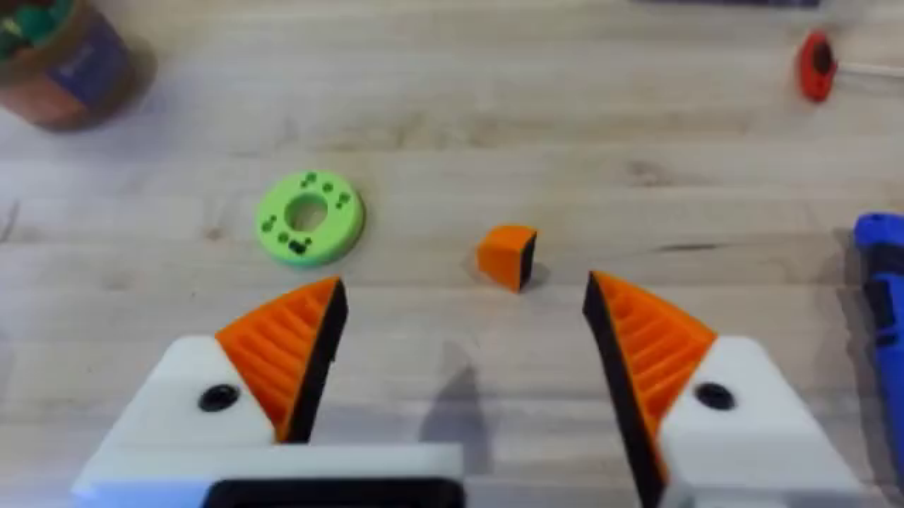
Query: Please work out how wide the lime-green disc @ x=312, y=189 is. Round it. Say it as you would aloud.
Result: Nine centimetres
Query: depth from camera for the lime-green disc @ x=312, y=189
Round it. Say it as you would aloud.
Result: Forty-five centimetres
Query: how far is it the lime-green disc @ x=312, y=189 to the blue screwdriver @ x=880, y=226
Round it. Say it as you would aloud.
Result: Forty-five centimetres
